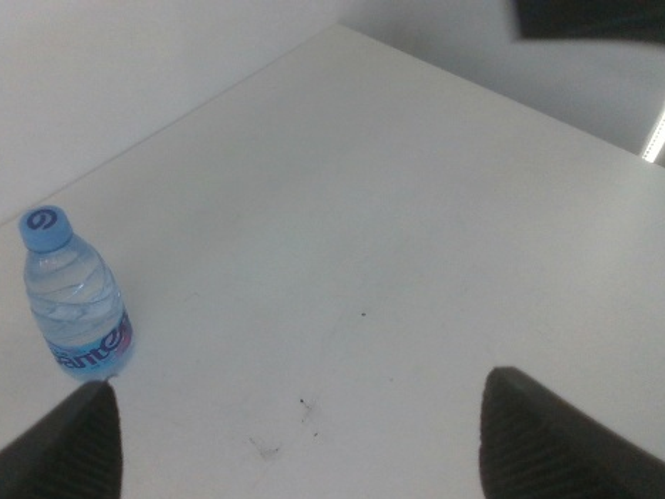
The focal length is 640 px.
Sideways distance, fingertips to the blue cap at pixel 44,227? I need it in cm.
left: 15.6 centimetres
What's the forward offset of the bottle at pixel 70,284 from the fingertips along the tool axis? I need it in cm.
31.7 centimetres
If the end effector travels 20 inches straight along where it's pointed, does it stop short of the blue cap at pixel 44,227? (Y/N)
N
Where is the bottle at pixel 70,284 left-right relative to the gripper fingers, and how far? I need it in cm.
left: 14.9 centimetres
